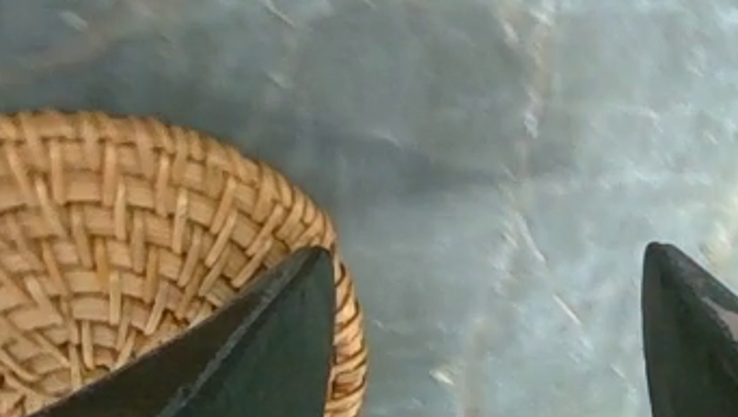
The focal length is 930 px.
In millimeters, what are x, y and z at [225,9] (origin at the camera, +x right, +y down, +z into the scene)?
(-20, -29, 138)

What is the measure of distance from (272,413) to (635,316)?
97 millimetres

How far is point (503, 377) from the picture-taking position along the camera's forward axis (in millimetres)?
183

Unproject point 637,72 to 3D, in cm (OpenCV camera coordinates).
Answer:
(4.7, -2.4, 15.7)

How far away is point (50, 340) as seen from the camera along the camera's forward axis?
0.144m

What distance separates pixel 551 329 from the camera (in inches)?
7.08

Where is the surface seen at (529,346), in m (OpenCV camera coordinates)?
(0.032, 0.027, 0.181)

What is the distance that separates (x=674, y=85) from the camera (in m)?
0.160

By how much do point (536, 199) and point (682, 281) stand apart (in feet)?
0.164

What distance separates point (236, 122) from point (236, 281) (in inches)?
0.96

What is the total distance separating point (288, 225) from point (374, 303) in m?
0.027

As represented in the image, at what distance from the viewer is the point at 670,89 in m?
0.160

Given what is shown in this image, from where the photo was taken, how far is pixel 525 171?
16.2cm

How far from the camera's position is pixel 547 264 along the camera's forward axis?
6.80 inches

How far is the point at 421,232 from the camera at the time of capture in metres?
0.163

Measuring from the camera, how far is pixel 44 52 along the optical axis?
0.446ft

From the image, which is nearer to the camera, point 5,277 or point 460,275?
point 5,277

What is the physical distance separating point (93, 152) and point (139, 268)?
0.018 meters

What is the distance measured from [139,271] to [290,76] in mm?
36
